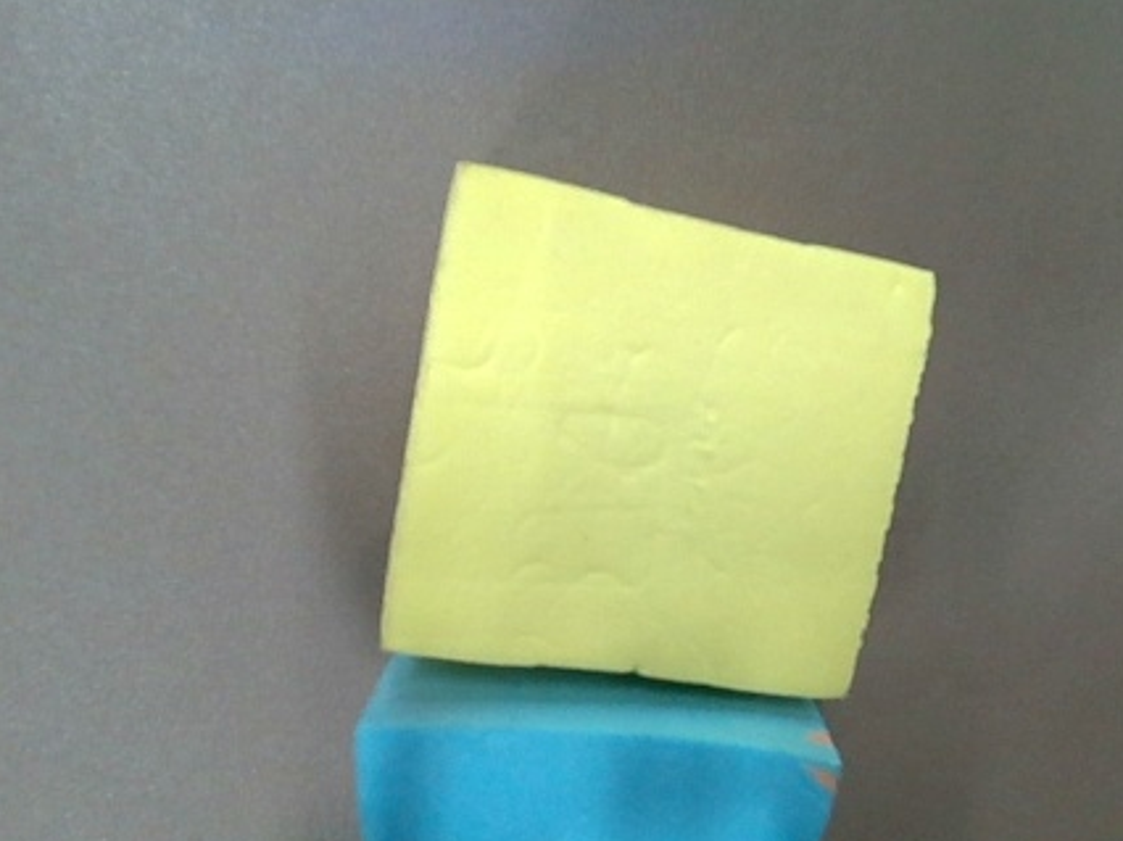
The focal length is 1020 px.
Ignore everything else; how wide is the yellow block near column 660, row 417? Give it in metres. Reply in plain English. The yellow block near column 660, row 417 measures 0.062 metres across.
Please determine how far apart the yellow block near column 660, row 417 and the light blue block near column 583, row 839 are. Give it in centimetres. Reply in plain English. The distance of the yellow block near column 660, row 417 from the light blue block near column 583, row 839 is about 5.3 centimetres.
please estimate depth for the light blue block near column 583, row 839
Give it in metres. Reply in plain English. The estimated depth of the light blue block near column 583, row 839 from the camera is 0.125 metres.
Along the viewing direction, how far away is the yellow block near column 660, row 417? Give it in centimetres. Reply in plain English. The distance between the lens and the yellow block near column 660, row 417 is 12.5 centimetres.
